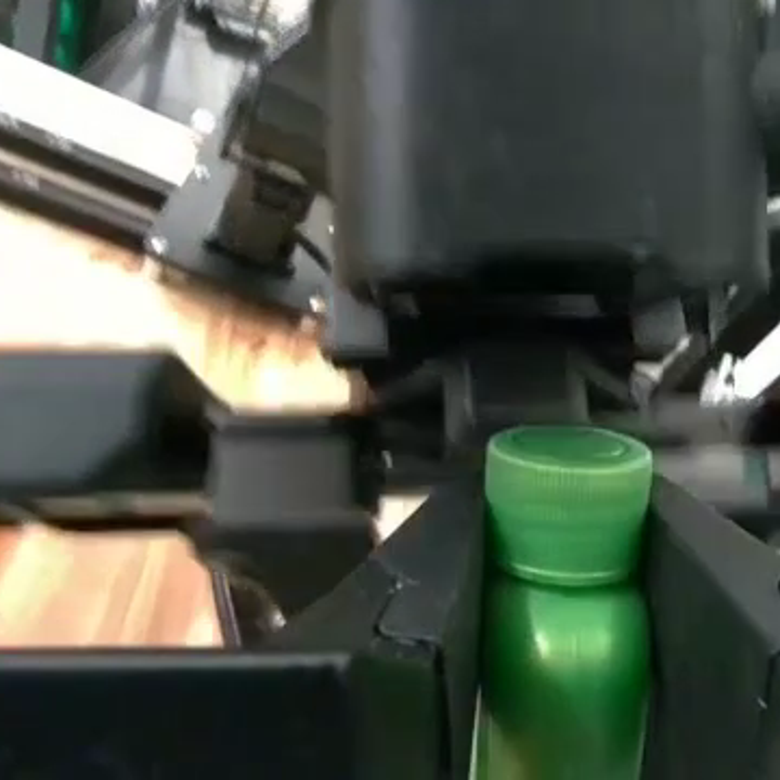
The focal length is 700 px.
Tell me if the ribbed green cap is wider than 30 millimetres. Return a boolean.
False
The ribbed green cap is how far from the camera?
About 84 millimetres.
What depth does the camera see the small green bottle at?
About 84 millimetres.
